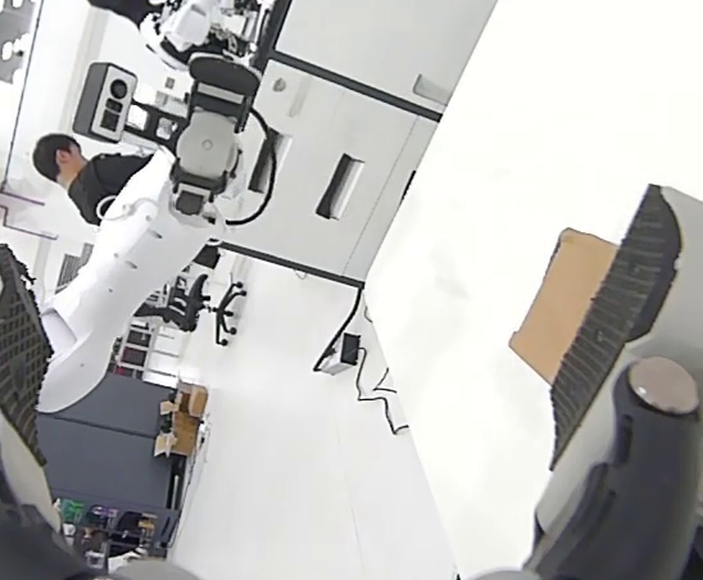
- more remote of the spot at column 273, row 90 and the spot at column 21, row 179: the spot at column 21, row 179
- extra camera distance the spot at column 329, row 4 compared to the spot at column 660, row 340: 84 centimetres
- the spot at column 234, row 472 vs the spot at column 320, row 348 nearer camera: the spot at column 320, row 348
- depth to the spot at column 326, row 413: 270 centimetres
